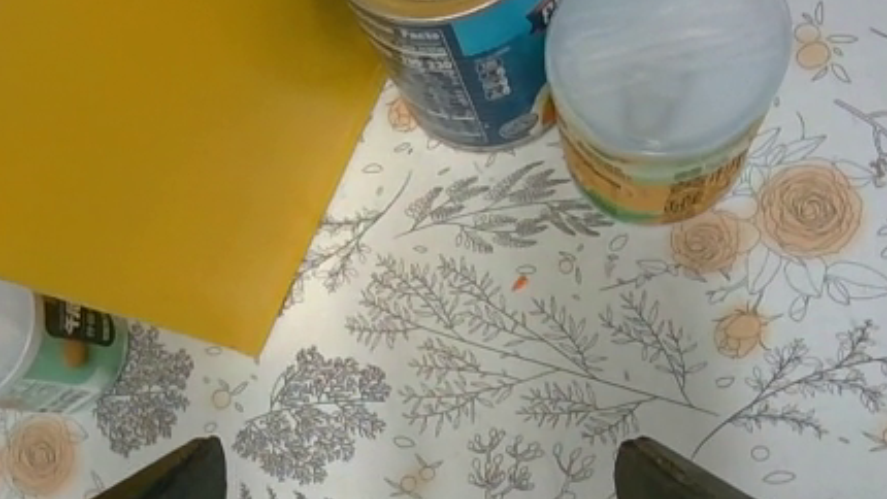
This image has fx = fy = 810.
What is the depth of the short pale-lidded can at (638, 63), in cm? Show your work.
True size ≈ 7.4 cm
Edge pixels: (551, 23), (762, 122)
Size in the image = √((762 - 551)² + (122 - 23)²) = 233 px
Depth = focal length × true size / size in the image = 810 × 7.4 / 233 = 25.7 cm
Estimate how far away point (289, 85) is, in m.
0.30
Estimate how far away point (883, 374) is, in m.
0.30
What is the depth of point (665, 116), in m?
0.25
